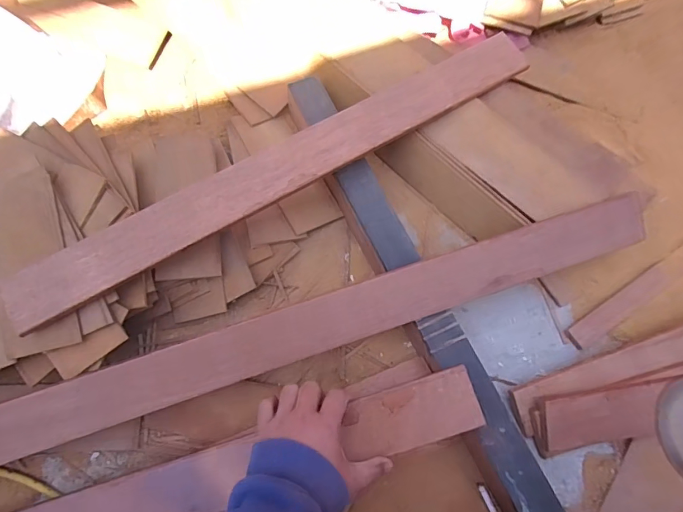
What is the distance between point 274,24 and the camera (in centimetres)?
71.3

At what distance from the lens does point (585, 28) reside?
0.779 m

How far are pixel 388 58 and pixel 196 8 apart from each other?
33.0 centimetres

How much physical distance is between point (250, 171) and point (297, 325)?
19.0cm

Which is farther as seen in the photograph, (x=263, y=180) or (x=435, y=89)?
(x=435, y=89)

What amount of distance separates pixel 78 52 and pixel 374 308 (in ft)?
2.037

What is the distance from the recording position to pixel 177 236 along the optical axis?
19.00 inches

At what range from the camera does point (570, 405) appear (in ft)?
1.829

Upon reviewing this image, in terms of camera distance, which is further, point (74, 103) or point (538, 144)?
point (74, 103)

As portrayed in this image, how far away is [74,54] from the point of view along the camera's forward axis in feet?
2.228

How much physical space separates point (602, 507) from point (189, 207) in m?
0.612

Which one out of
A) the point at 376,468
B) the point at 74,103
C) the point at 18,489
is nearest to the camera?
the point at 376,468

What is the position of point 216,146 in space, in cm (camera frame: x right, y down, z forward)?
(-17.7, -15.5, 61.7)

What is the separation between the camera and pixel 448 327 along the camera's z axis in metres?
0.553

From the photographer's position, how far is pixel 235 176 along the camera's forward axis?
0.518 m

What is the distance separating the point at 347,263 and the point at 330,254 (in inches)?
1.05

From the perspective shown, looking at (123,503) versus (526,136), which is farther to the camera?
(526,136)

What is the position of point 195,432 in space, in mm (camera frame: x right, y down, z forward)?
(-185, 223, 549)

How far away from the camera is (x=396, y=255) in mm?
568

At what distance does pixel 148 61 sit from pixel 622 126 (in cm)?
74.2

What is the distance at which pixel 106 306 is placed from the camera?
1.563 ft

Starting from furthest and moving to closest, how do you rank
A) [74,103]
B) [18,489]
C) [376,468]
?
[74,103] > [18,489] > [376,468]

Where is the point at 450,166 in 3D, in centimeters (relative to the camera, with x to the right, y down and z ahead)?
(14.4, -12.1, 61.0)
